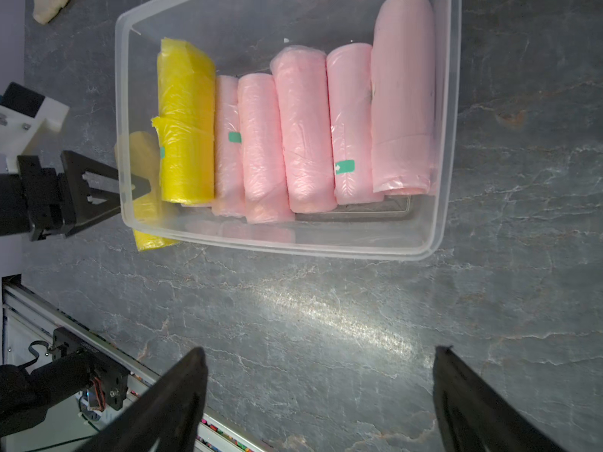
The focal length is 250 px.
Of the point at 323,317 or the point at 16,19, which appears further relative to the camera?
the point at 16,19

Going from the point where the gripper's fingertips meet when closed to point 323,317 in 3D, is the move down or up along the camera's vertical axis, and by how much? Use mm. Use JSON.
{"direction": "down", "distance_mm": 47}

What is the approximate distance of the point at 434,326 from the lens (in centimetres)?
23.9

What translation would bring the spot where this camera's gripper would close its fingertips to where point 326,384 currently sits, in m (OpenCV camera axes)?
(0.023, 0.119, 0.196)

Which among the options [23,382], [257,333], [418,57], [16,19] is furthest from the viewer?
[16,19]

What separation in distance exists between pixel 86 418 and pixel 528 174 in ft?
2.47

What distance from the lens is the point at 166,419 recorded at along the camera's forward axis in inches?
3.06

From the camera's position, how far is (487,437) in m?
0.06

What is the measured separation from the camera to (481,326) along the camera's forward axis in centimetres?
22.2

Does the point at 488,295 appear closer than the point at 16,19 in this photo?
Yes

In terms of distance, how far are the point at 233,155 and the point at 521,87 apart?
262 mm

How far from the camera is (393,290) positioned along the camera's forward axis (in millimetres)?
252

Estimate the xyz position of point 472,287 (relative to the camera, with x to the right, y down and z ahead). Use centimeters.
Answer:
(15.6, 5.2, 22.2)

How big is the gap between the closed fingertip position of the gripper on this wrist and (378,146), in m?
0.15

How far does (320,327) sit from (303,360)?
0.151 ft

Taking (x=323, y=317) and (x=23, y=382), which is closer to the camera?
(x=323, y=317)

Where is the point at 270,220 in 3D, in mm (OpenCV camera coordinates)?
(-30, -5, 251)

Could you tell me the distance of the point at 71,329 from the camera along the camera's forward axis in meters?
0.50

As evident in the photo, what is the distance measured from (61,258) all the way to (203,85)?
469 mm

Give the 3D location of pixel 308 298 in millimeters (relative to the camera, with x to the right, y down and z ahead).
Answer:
(9, 77, 292)

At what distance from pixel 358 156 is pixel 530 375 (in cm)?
23.1

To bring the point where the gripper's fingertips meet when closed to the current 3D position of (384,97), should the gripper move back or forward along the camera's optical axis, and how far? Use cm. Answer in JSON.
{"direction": "forward", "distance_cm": 9.0}

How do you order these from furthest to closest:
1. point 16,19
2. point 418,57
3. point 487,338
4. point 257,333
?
point 16,19 → point 257,333 → point 487,338 → point 418,57

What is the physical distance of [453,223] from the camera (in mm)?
224

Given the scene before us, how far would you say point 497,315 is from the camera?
216 mm

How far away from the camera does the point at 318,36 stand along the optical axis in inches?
10.33

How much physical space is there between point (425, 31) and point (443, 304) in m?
0.21
